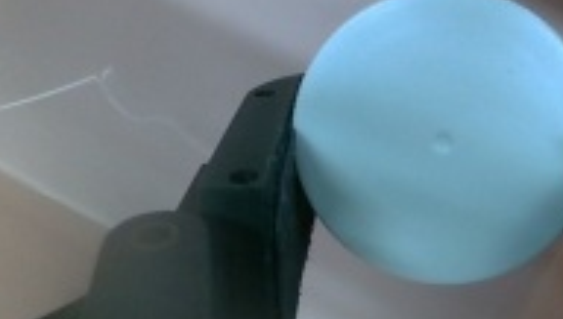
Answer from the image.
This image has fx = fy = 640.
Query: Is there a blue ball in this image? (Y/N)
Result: Y
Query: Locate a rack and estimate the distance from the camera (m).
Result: Not visible
